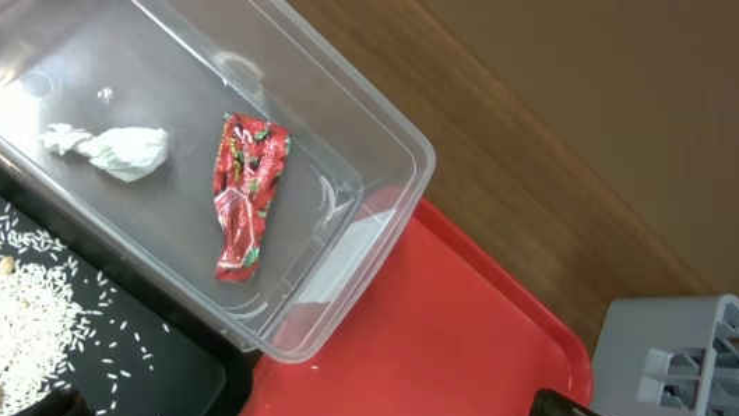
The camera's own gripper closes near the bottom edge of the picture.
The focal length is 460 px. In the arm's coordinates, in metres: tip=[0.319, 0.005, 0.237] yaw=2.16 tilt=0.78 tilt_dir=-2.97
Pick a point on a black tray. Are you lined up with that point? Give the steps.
Black tray: at (193, 391)
Going straight down, the gripper lands at: (177, 377)
Error right in the image ≈ 0.011 m
Error up in the image ≈ -0.010 m
Image right, in the arm's axes = (cos(yaw), sin(yaw)) = (cos(2.16), sin(2.16)) = (-0.556, 0.831)
Image up, in the arm's axes = (-sin(yaw), cos(yaw)) = (-0.831, -0.556)
Move = error right × image right + error up × image up = 0.011 × (-0.556, 0.831) + (-0.010) × (-0.831, -0.556) = (0.002, 0.015) m
New position = tip + move = (0.319, 0.005) + (0.002, 0.015) = (0.321, 0.020) m
Distance to move = √(0.002² + 0.015²) = 0.015 m
Lined up (within 0.02 m)? 0.015 < 0.02, so yes
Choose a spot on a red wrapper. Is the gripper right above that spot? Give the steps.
Red wrapper: at (256, 140)
Going straight down, the gripper lands at: (177, 377)
Error right in the image ≈ 0.045 m
Error up in the image ≈ 0.184 m
Image right, in the arm's axes = (cos(yaw), sin(yaw)) = (cos(2.16), sin(2.16)) = (-0.556, 0.831)
Image up, in the arm's axes = (-sin(yaw), cos(yaw)) = (-0.831, -0.556)
Move = error right × image right + error up × image up = 0.045 × (-0.556, 0.831) + 0.184 × (-0.831, -0.556) = (-0.178, -0.065) m
New position = tip + move = (0.319, 0.005) + (-0.178, -0.065) = (0.141, -0.060) m
Distance to move = √((-0.178)² + (-0.065)²) = 0.189 m
Lined up (within 0.02 m)? 0.189 ≥ 0.02, so no
